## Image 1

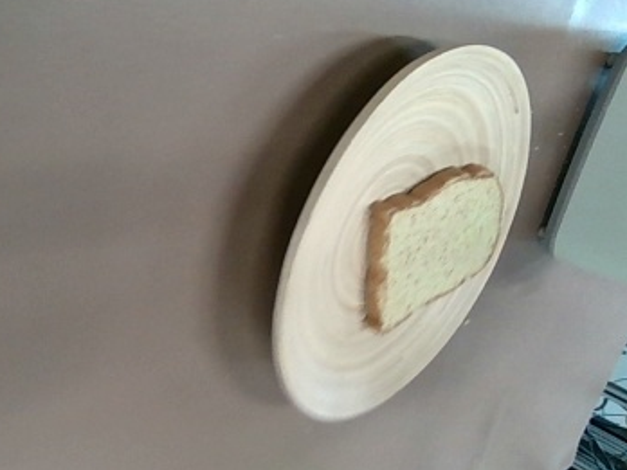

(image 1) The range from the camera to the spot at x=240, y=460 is 21.5 inches.
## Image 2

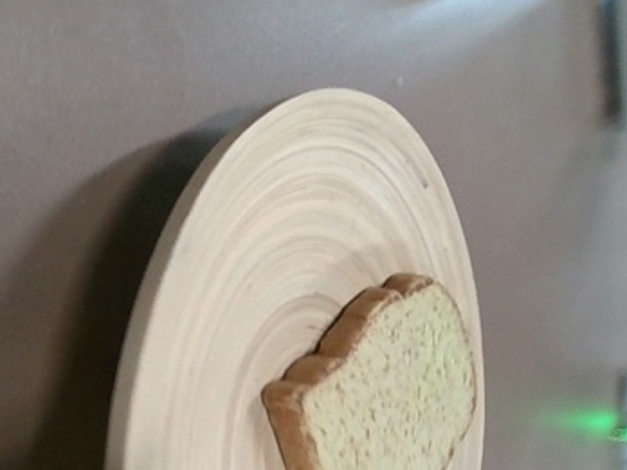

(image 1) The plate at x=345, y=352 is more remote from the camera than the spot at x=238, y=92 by 6.0 inches.
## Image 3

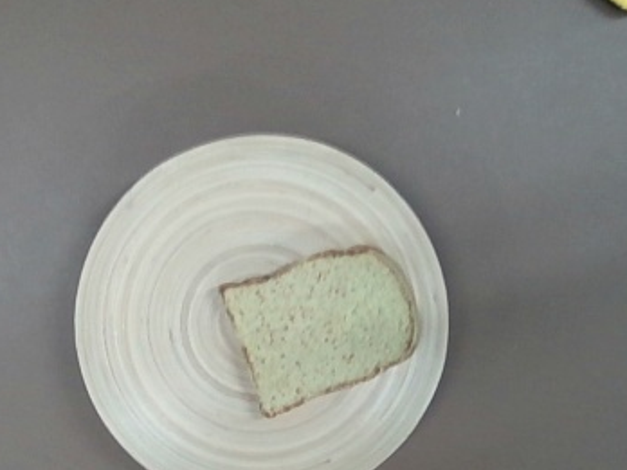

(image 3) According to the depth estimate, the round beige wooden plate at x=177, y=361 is 22.8 inches from the camera.
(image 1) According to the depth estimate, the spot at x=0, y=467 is 14.3 inches from the camera.
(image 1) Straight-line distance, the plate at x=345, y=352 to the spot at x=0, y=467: 11.1 inches.
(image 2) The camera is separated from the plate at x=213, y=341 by 10.0 inches.
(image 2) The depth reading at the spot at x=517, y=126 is 27.1 inches.
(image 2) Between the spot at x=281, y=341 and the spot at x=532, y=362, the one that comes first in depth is the spot at x=281, y=341.
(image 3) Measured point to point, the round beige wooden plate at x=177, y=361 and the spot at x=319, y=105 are 9.8 inches apart.
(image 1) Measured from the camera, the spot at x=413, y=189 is 21.6 inches away.
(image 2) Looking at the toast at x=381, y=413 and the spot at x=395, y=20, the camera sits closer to the toast at x=381, y=413.
